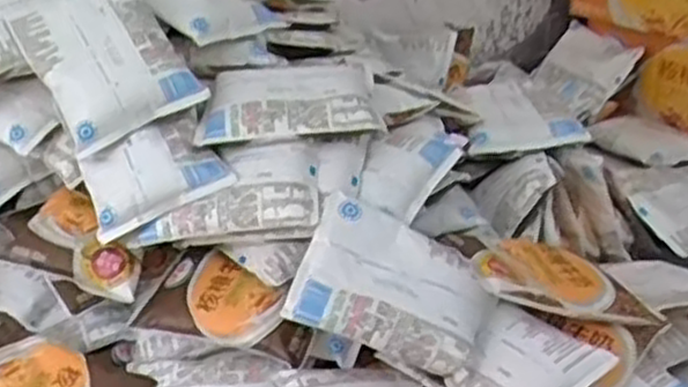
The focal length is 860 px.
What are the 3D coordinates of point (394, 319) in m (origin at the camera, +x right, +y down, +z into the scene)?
(0.031, 0.076, 0.521)

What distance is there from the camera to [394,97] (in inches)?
25.97

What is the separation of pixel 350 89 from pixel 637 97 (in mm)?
522

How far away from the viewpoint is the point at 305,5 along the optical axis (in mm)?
776

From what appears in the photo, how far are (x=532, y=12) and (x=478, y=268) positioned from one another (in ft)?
1.98

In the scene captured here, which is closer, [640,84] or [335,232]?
[335,232]

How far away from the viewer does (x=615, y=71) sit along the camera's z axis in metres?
0.96

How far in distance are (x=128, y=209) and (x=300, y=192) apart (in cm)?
11.3

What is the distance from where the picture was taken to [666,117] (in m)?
0.99

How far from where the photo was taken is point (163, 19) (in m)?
0.64

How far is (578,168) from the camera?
70.0cm

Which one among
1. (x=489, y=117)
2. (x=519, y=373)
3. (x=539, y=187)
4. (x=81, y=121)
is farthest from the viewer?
(x=489, y=117)

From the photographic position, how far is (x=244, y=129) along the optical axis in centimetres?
58.7

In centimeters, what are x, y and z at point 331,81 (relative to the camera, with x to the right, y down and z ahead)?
(-0.9, -8.0, 62.0)

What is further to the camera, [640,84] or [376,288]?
[640,84]

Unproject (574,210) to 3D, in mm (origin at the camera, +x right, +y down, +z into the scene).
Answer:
(186, 14, 699)

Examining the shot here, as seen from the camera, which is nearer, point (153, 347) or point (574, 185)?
point (153, 347)

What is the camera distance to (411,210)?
22.96 inches

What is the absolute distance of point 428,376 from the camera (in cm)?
53.3

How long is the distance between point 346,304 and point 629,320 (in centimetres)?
18.3

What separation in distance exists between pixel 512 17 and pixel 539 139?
16.16 inches

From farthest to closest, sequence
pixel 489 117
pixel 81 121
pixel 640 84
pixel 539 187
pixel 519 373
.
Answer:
pixel 640 84 → pixel 489 117 → pixel 539 187 → pixel 81 121 → pixel 519 373

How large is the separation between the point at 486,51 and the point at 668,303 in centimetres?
50.8
